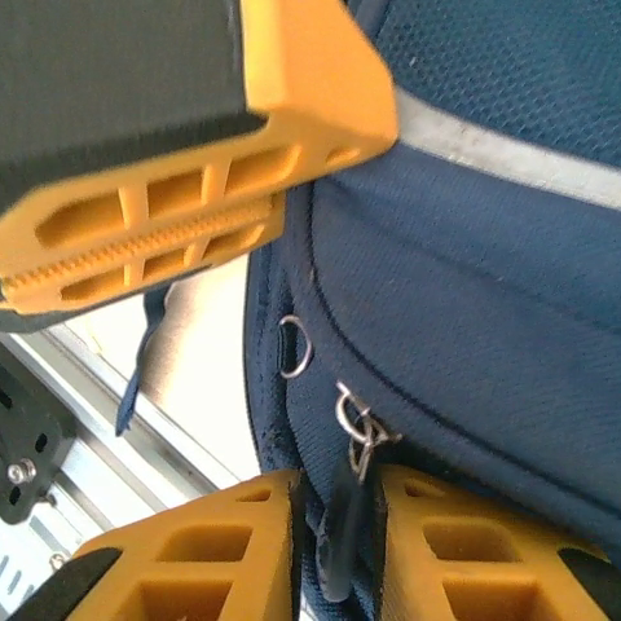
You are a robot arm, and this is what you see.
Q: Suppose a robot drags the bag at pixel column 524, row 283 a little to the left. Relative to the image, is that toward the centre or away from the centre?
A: Toward the centre
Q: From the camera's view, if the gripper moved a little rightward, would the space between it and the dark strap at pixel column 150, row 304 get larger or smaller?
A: Larger
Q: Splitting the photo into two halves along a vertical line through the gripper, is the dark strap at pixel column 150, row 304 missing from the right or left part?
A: Right
